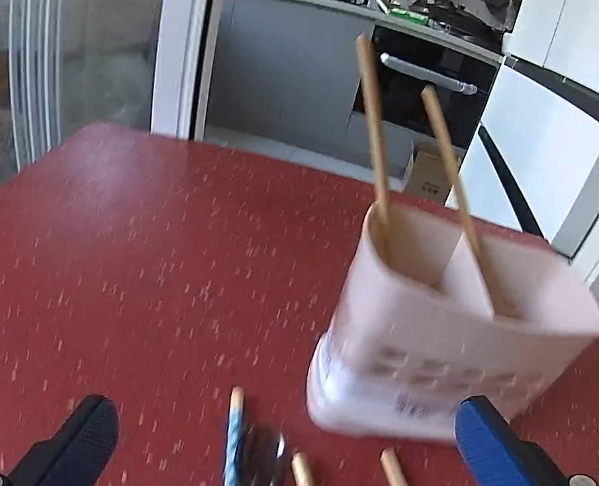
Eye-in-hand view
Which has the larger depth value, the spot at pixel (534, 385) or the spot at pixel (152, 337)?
My answer is the spot at pixel (152, 337).

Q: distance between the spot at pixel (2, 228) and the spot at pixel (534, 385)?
It's about 50.3 centimetres.

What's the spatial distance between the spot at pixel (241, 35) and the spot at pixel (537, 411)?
199.9 centimetres

